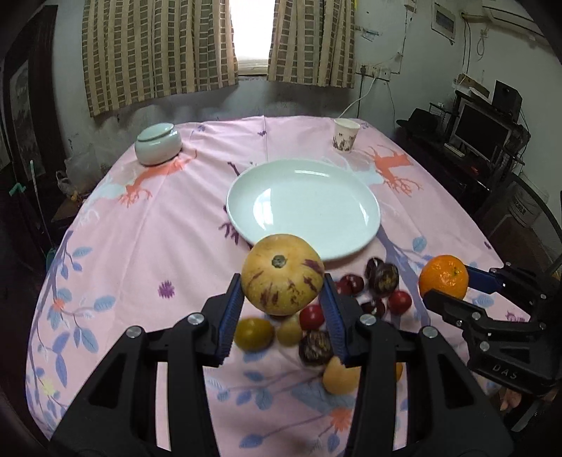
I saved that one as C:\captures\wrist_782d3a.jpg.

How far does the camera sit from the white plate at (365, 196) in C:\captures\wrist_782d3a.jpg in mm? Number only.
374

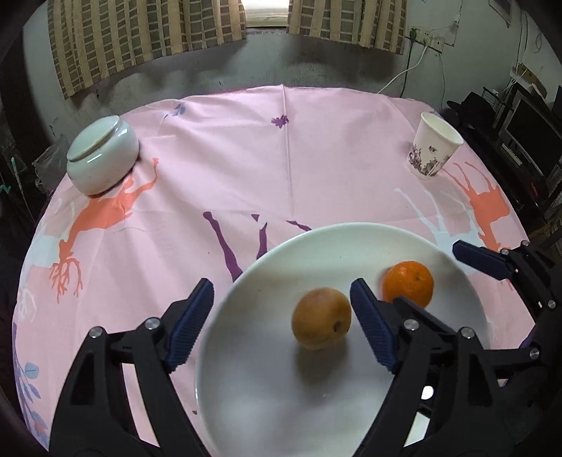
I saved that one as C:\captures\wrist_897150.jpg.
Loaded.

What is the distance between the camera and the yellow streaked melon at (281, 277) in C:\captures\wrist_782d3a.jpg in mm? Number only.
100

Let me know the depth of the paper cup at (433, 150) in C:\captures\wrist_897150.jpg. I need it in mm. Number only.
222

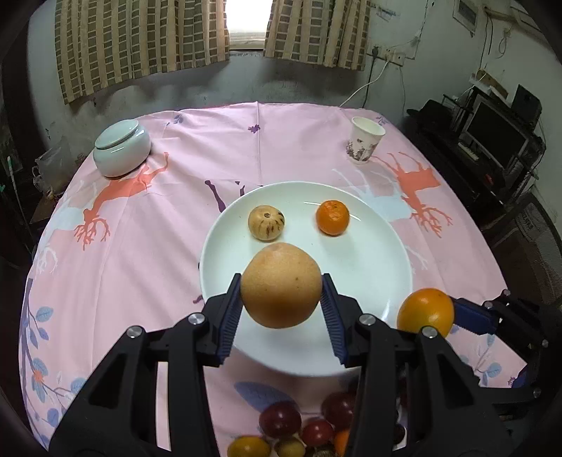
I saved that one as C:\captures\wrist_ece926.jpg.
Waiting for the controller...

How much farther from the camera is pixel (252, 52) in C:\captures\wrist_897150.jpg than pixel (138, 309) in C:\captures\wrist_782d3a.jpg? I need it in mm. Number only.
436

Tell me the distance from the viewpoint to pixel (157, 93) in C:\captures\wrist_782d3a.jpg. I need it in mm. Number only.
838

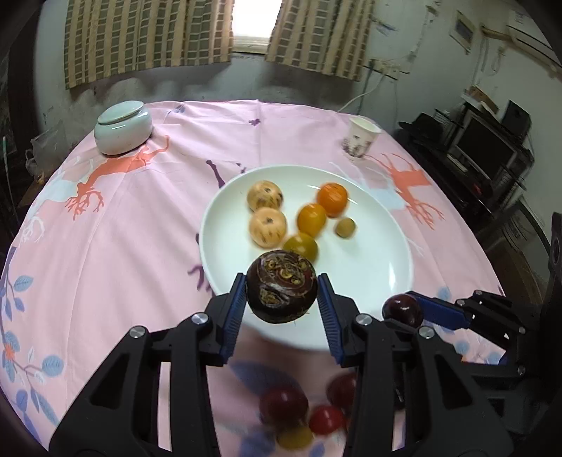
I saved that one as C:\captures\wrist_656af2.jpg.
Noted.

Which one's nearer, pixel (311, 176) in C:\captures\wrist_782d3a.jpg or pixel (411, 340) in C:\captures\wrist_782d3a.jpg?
pixel (411, 340) in C:\captures\wrist_782d3a.jpg

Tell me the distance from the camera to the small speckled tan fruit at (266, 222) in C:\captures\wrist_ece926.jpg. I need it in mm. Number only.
259

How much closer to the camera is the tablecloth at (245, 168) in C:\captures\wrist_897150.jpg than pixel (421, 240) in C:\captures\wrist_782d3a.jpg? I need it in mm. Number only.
61

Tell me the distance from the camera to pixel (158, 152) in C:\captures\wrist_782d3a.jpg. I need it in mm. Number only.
471

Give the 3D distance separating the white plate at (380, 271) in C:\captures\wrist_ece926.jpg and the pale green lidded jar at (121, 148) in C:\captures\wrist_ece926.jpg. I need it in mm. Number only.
485

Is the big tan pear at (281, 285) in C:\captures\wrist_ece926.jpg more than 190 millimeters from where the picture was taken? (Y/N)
N.

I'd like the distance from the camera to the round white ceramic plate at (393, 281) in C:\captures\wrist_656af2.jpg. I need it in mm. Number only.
228

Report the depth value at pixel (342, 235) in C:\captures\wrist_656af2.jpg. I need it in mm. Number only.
271

